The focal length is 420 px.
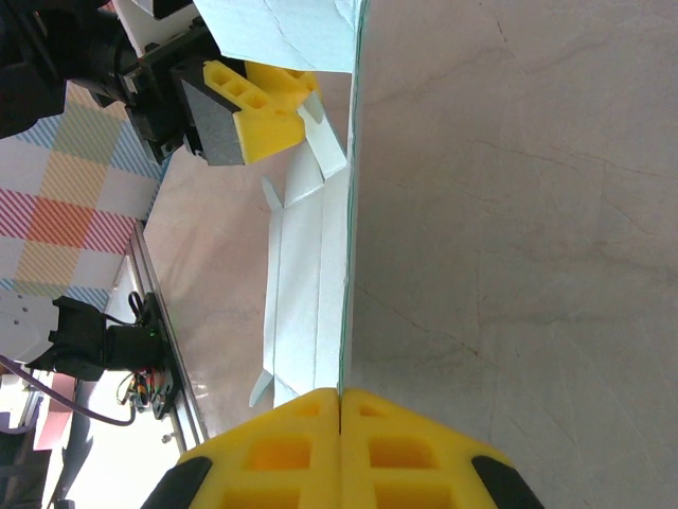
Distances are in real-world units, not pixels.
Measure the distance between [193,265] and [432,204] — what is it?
382 millimetres

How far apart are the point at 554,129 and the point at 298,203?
0.679ft

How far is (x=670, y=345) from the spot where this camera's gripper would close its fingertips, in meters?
0.157

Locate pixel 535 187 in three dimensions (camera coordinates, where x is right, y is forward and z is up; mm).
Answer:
(109, 225, 37)

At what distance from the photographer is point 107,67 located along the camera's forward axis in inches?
10.26

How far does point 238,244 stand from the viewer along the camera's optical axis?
0.469 m

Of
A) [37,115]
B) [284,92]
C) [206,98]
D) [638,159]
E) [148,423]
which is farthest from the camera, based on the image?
[148,423]

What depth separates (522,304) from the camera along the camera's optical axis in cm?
21.9

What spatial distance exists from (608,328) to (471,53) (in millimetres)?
190

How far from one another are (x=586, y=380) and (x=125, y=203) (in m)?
0.789

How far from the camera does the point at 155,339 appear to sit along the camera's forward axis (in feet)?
1.877

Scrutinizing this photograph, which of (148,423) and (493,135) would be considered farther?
(148,423)

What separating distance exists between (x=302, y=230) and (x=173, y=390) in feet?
1.014

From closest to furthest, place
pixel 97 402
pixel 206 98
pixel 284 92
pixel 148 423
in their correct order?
1. pixel 206 98
2. pixel 284 92
3. pixel 148 423
4. pixel 97 402

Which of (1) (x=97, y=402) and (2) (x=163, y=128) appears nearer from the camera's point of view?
(2) (x=163, y=128)

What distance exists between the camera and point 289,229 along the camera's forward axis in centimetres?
37.2

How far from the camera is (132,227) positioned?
0.806 meters

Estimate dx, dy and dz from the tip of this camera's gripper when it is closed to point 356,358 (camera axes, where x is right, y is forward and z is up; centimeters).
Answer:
(1.5, 20.8, -3.9)

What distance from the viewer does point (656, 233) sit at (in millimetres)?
180

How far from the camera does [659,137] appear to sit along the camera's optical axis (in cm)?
18.6

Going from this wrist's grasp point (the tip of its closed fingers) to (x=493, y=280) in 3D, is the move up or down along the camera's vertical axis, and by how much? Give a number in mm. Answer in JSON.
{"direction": "up", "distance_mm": 21}

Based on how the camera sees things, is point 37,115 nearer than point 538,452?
No

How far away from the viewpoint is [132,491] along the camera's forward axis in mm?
570

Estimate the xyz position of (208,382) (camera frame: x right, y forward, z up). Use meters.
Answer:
(-0.141, 0.465, -0.141)

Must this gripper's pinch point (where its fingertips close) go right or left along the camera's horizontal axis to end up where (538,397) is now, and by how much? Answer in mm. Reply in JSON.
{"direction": "right", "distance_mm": 100}

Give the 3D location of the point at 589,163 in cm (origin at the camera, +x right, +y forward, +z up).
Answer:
(12.7, 20.6, 4.6)

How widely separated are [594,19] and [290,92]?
16.8 cm
